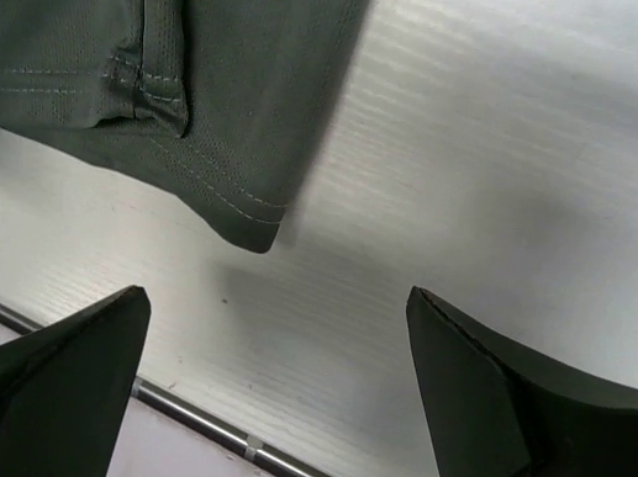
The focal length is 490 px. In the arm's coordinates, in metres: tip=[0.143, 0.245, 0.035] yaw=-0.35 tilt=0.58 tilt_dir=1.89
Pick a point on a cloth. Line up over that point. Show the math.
Cloth: pixel (180, 65)
Where the gripper would land: (306, 264)
Offset right in the picture ≈ -0.038 m
Offset up in the picture ≈ 0.065 m
Picture right, in the arm's axes = (cos(yaw), sin(yaw)) = (cos(-0.35), sin(-0.35)) = (0.939, -0.343)
Picture up, in the arm's axes = (-sin(yaw), cos(yaw)) = (0.343, 0.939)
Move = offset right × picture right + offset up × picture up = -0.038 × (0.939, -0.343) + 0.065 × (0.343, 0.939) = (-0.013, 0.074) m
Target = tip + move = (0.143, 0.245) + (-0.013, 0.074) = (0.130, 0.319) m
Length of the move = √((-0.013)² + 0.074²) = 0.075 m
Lined up to begin with (within 0.02 m)? 0.075 ≥ 0.02, so no
